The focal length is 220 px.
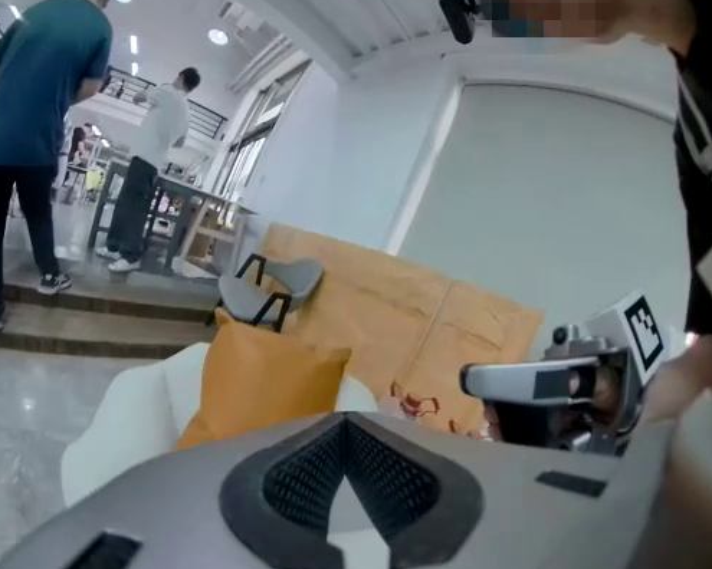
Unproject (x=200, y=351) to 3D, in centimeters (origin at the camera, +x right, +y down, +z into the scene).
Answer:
(-44.3, 18.6, 51.4)

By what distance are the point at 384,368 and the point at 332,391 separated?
58.6 cm

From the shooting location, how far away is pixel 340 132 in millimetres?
1704

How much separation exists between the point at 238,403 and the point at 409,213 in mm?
1310

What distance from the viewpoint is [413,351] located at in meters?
0.987

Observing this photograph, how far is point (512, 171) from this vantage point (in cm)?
105.5

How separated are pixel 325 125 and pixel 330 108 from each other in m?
0.257

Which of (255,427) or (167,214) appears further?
(167,214)

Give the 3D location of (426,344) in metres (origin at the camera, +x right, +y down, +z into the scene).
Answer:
(0.329, 0.274, 0.964)

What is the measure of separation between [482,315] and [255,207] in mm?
2470

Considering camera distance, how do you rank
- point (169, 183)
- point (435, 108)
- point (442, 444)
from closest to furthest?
1. point (442, 444)
2. point (435, 108)
3. point (169, 183)

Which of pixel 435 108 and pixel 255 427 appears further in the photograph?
pixel 435 108

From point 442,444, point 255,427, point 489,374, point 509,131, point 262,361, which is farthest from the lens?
point 509,131

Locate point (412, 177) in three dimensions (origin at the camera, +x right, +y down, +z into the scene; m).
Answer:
(0.345, -0.657, 1.258)

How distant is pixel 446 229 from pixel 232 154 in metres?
5.627

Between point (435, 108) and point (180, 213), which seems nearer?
point (435, 108)

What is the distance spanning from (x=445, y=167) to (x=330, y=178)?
2.817 feet

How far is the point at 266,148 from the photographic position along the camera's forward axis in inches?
99.86

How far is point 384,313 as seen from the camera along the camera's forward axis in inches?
43.69

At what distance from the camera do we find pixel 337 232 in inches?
58.27

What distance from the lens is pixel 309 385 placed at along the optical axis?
45.7cm

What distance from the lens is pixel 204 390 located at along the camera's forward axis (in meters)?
0.372

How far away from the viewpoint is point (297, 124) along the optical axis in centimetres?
221.2
